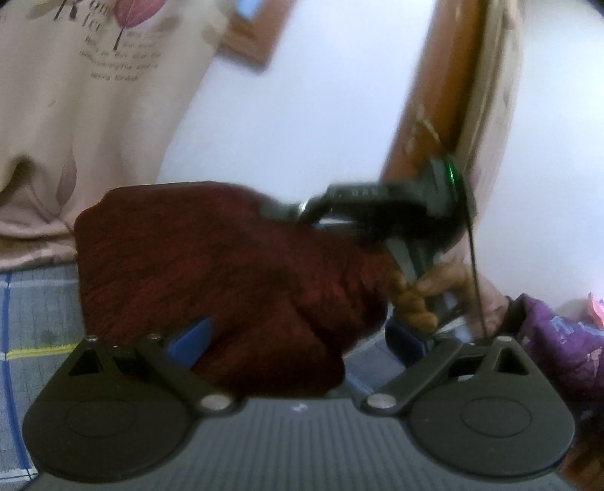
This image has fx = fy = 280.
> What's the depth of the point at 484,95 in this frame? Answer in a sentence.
In camera coordinates, the point at 484,95 has a depth of 88.1 cm.
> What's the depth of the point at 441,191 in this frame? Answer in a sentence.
In camera coordinates, the point at 441,191 has a depth of 21.3 cm.
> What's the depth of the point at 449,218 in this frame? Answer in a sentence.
In camera coordinates, the point at 449,218 has a depth of 21.0 cm.
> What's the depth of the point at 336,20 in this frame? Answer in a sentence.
In camera coordinates, the point at 336,20 has a depth of 43.8 cm.
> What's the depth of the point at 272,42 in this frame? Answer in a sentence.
In camera coordinates, the point at 272,42 has a depth of 37.8 cm.
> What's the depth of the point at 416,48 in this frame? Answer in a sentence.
In camera coordinates, the point at 416,48 has a depth of 63.6 cm.
